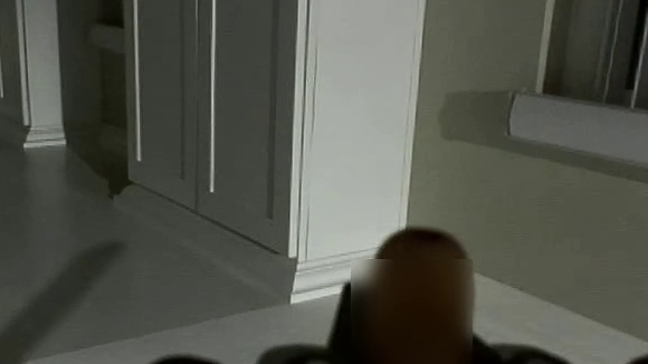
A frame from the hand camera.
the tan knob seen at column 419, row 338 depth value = 13.3 cm
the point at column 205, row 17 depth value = 199.5 cm
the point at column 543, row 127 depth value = 161.0 cm
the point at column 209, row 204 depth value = 206.0 cm
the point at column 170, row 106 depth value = 217.5 cm
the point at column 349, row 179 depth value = 184.3 cm
